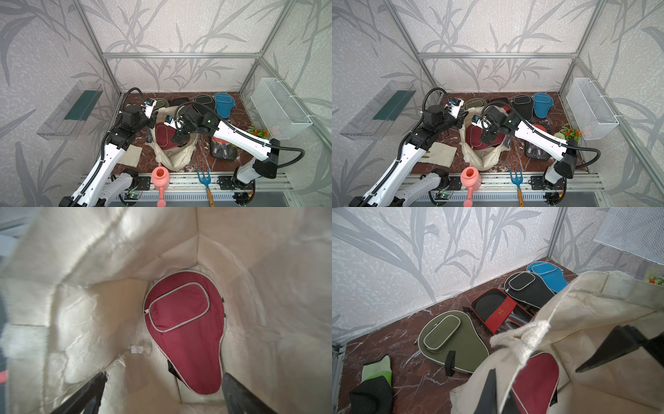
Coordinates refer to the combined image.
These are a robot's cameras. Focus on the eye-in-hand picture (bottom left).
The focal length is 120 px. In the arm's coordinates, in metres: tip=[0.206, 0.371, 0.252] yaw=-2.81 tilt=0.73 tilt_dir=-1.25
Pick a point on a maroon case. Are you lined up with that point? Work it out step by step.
Maroon case: pixel (185, 332)
Spot straight below the gripper: (162, 355)
Gap right in the image ~ 0.054 m
Gap up in the image ~ 0.052 m
Image right, in the arm's axes = (cos(yaw), sin(yaw)) = (cos(-2.81), sin(-2.81)) = (-0.946, -0.326)
Image up, in the arm's axes = (-sin(yaw), cos(yaw)) = (0.326, -0.946)
Move = gap right * image right + gap up * image up = 0.054 * (-0.946, -0.326) + 0.052 * (0.326, -0.946) = (-0.034, -0.067) m
Goal = tip + move = (0.206, 0.371) + (-0.034, -0.067) = (0.172, 0.304) m
Distance to move = sqrt((-0.034)**2 + (-0.067)**2) = 0.075 m
Lined up (within 0.02 m)? 0.075 >= 0.02, so no
